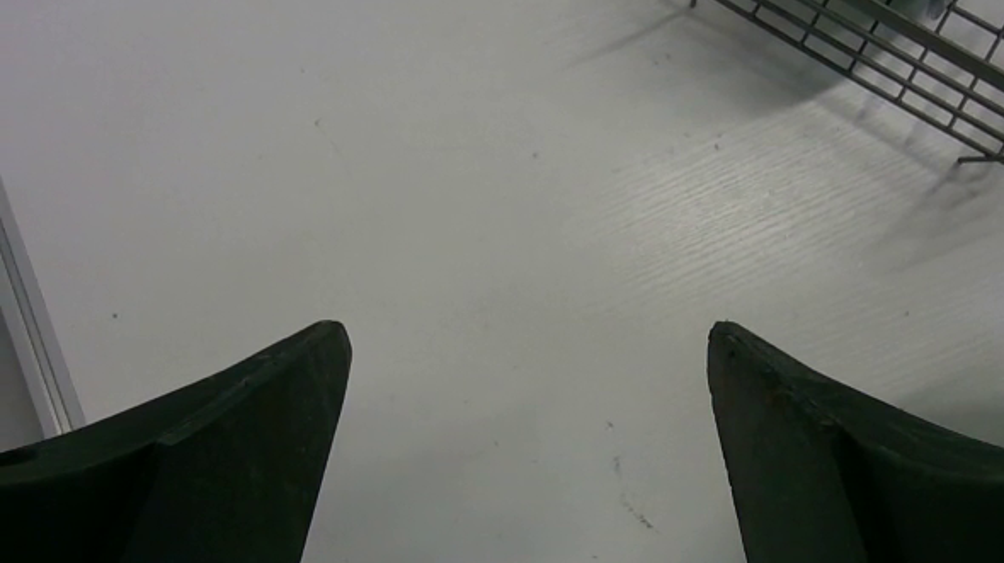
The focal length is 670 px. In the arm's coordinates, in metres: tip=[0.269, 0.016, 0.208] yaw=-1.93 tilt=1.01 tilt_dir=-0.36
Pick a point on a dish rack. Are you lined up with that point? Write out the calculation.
Dish rack: at (989, 72)
Spot straight below the gripper: (542, 344)
Offset right in the picture ≈ 0.184 m
Offset up in the picture ≈ 0.108 m
Picture right, in the arm's axes = (cos(yaw), sin(yaw)) = (cos(-1.93), sin(-1.93)) = (-0.352, -0.936)
Picture up, in the arm's axes = (-sin(yaw), cos(yaw)) = (0.936, -0.352)
Move = offset right × picture right + offset up × picture up = 0.184 × (-0.352, -0.936) + 0.108 × (0.936, -0.352) = (0.036, -0.210) m
New position = tip + move = (0.269, 0.016) + (0.036, -0.210) = (0.305, -0.194) m
Distance to move = √(0.036² + (-0.210)²) = 0.213 m
Lined up (within 0.02 m)? 0.213 ≥ 0.02, so no
